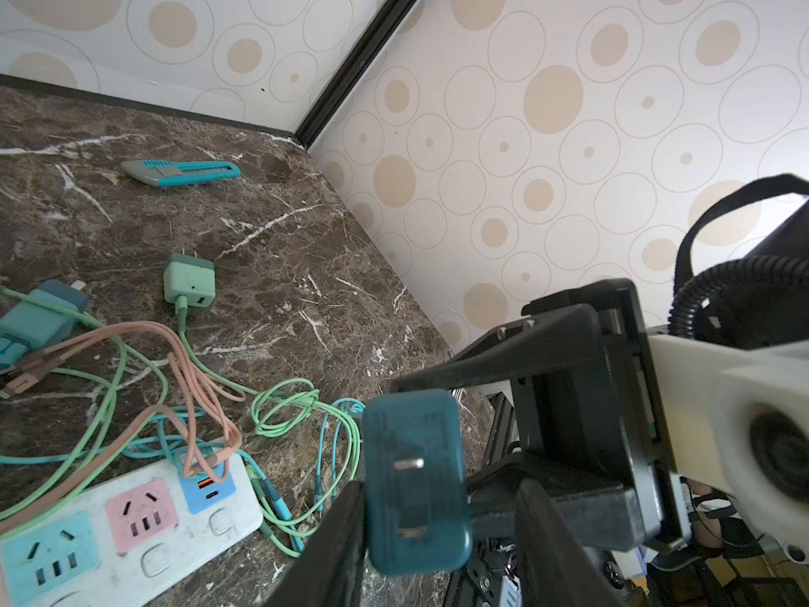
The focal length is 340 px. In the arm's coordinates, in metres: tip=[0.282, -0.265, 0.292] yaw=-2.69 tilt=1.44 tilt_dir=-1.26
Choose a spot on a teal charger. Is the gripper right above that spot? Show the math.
Teal charger: pixel (419, 523)
Spot straight below the gripper: (437, 499)
Gap right in the image ~ -0.006 m
Gap up in the image ~ -0.007 m
Image right, in the arm's axes = (cos(yaw), sin(yaw)) = (cos(-2.69), sin(-2.69)) = (-0.900, -0.436)
Image up, in the arm's axes = (-sin(yaw), cos(yaw)) = (0.436, -0.900)
Move = gap right * image right + gap up * image up = -0.006 * (-0.900, -0.436) + (-0.007) * (0.436, -0.900) = (0.002, 0.009) m
New position = tip + move = (0.282, -0.265) + (0.002, 0.009) = (0.284, -0.256) m
Distance to move = sqrt(0.002**2 + 0.009**2) = 0.009 m
Lined up (within 0.02 m)? 0.009 < 0.02, so yes
